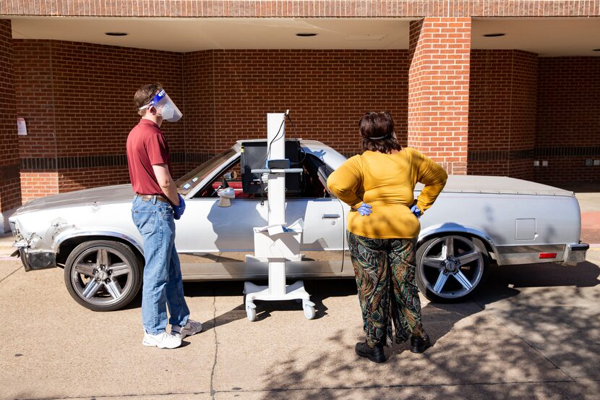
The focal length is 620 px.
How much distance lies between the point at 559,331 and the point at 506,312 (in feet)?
1.88

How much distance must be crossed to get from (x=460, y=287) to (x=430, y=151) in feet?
12.2

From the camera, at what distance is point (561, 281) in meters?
6.90

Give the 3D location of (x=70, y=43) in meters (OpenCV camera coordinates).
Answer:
(-4.55, -3.11, 12.37)

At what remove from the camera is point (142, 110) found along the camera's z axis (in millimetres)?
4805

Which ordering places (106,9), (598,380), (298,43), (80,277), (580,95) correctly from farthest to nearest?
(580,95) → (298,43) → (106,9) → (80,277) → (598,380)

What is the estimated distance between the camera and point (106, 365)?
4.57 meters

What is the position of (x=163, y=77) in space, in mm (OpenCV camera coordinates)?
(-3070, -2738, 13984)

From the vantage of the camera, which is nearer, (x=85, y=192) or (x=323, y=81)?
(x=85, y=192)

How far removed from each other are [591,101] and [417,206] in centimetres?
1323

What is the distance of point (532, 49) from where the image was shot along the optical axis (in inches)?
559

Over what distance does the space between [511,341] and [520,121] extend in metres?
10.9

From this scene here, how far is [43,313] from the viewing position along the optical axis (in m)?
5.78

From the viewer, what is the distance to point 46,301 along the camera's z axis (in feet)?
20.1

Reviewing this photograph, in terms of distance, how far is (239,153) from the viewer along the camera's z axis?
19.3 feet

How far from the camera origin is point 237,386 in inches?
165

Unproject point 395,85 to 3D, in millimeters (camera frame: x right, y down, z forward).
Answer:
(2165, -2581, 14102)

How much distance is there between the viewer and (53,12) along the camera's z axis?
910 cm

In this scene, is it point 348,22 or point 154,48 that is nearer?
point 348,22

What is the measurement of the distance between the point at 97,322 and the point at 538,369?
143 inches

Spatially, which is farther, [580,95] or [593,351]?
[580,95]

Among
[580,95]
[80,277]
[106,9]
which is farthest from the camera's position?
[580,95]

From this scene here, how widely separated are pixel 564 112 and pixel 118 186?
12864 mm
